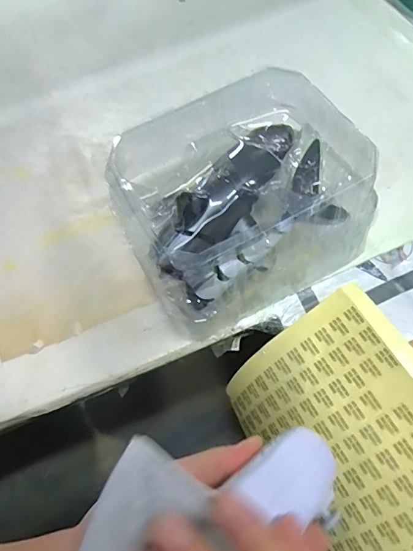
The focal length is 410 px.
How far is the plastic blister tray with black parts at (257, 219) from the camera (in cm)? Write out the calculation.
Edges: (137, 261), (373, 143)
Actual size ~ 23.3 cm
Size in pixels = sqrt((373 - 137)**2 + (261 - 143)**2) = 264 px
Depth = focal length * actual size / size in pixels = 410 * 23.3 / 264 = 36.2 cm
